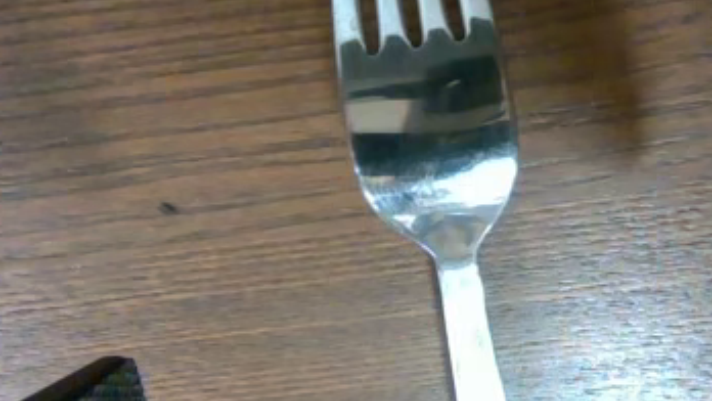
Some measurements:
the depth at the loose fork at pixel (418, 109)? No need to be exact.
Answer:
Roughly 10 cm.
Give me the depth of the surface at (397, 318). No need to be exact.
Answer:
Roughly 13 cm.
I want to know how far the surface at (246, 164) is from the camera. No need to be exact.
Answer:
Roughly 13 cm.
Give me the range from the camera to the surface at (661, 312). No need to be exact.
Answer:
Roughly 13 cm.
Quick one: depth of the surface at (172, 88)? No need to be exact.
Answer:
Roughly 12 cm.
